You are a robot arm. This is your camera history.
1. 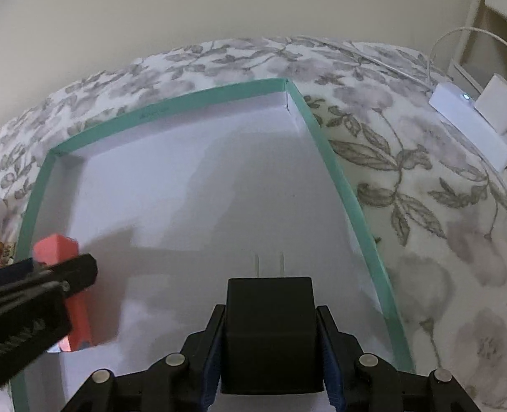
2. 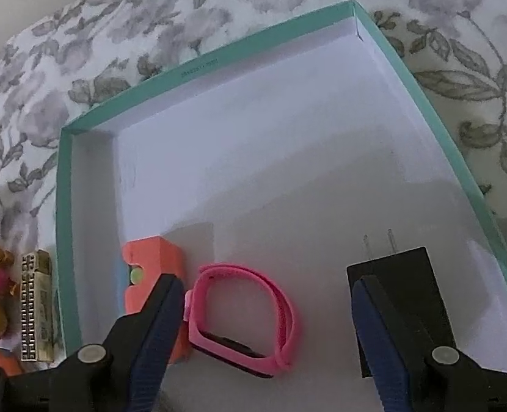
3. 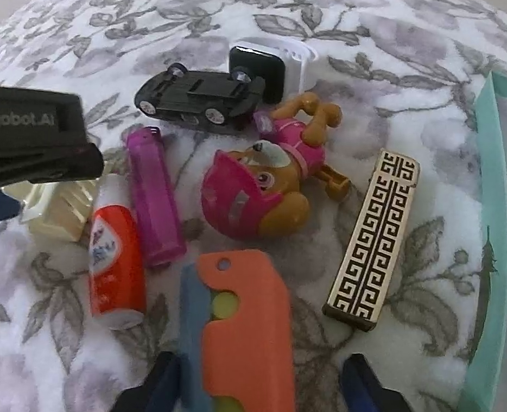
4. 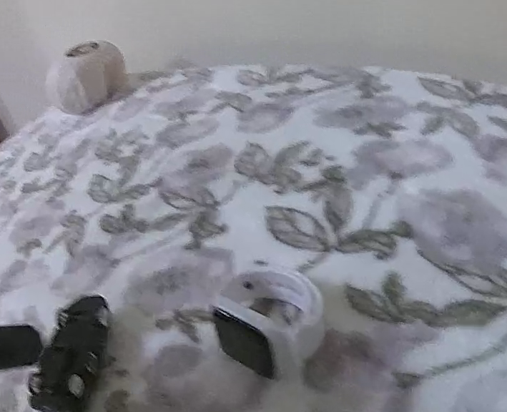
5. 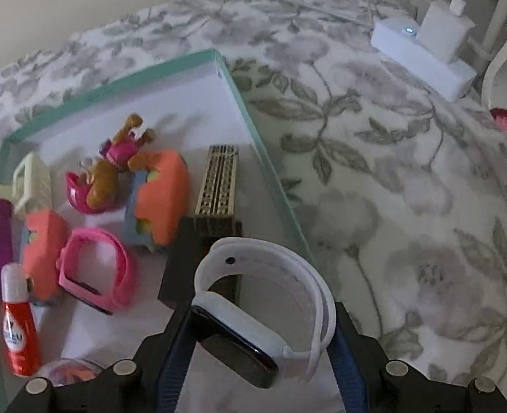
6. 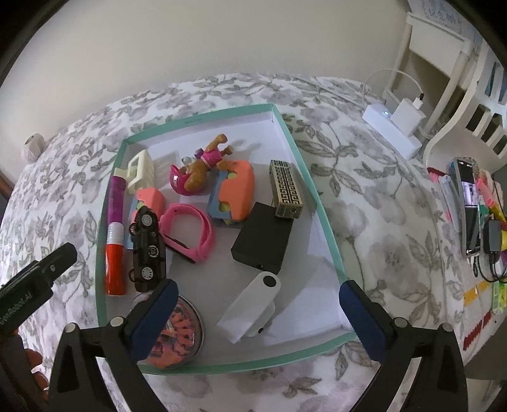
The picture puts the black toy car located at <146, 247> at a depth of 13.8 cm.
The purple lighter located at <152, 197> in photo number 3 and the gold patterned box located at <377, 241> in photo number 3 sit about 10.1 cm from each other.
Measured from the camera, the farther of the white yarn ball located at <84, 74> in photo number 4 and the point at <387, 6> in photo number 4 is the white yarn ball located at <84, 74> in photo number 4.
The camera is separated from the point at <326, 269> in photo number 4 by 23.2 cm.
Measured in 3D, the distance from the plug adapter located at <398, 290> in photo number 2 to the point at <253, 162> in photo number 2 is 11.7 cm.
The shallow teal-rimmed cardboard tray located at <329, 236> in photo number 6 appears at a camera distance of 16.4 cm.
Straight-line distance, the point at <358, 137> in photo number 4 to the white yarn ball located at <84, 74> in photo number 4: 40.3 cm.
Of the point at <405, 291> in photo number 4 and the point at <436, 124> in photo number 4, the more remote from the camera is the point at <436, 124> in photo number 4.
